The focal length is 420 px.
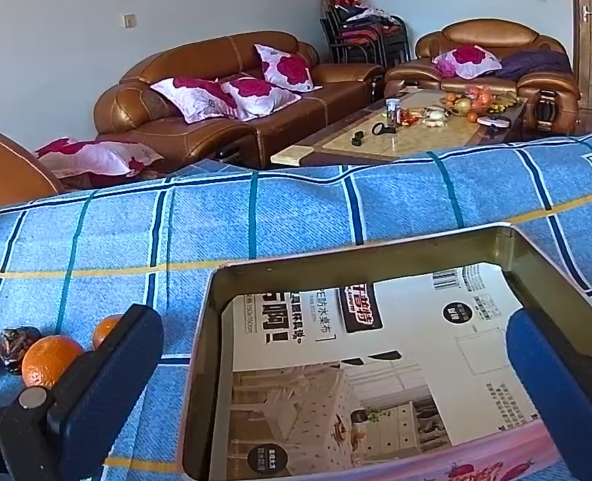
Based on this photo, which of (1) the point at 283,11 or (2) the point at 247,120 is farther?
(1) the point at 283,11

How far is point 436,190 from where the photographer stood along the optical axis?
314 millimetres

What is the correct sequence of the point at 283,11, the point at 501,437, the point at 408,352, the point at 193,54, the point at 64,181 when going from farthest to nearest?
the point at 283,11, the point at 193,54, the point at 64,181, the point at 408,352, the point at 501,437

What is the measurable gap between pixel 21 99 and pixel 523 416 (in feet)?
8.18

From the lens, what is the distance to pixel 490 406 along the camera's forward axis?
189mm

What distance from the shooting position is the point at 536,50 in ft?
8.88

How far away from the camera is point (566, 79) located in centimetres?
243.0

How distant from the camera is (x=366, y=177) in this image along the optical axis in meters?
0.33

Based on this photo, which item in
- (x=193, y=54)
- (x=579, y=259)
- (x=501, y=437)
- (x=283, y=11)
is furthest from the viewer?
(x=283, y=11)

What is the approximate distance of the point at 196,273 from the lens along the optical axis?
30.4cm

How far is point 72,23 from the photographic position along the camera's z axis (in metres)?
1.98

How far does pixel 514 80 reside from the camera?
2.68 meters

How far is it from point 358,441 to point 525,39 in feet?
12.27

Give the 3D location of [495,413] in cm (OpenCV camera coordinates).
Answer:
(9.8, 9.2, 18.4)

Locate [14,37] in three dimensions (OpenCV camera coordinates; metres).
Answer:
(-1.583, -1.032, 1.706)

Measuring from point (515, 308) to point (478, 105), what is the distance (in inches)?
68.19

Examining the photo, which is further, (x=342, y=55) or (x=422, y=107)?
(x=342, y=55)

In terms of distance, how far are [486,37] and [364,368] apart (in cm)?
370.4

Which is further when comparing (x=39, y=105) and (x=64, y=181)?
(x=39, y=105)

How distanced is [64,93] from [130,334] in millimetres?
2535

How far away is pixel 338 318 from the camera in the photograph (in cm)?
26.7

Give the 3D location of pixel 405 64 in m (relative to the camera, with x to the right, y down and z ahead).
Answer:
(0.900, -1.445, 3.165)

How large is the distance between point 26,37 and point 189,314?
7.728 ft
